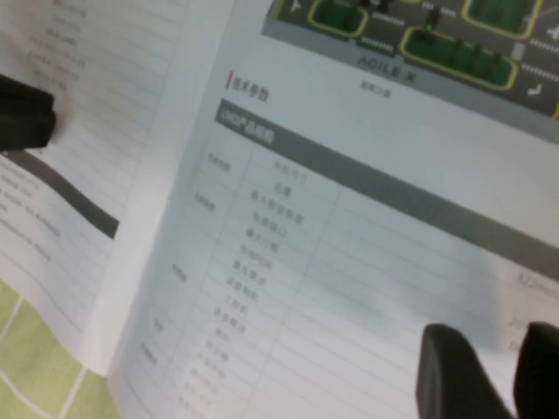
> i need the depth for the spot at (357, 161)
5.8 in
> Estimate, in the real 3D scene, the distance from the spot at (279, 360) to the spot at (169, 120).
3.7 in
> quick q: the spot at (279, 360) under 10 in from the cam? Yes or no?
yes
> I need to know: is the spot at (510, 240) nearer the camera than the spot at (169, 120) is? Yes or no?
yes
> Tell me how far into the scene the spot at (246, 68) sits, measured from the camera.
6.6 in
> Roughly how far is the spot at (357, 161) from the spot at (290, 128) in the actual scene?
0.9 in
